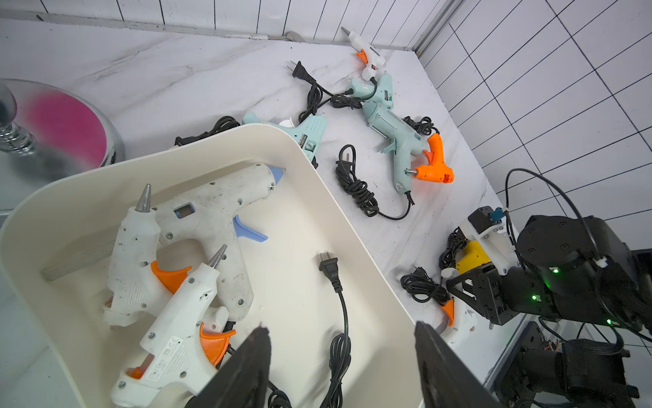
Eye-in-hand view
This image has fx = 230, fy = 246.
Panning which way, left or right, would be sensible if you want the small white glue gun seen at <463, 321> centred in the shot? Right
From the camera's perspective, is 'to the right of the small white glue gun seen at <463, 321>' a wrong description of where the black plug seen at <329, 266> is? Yes
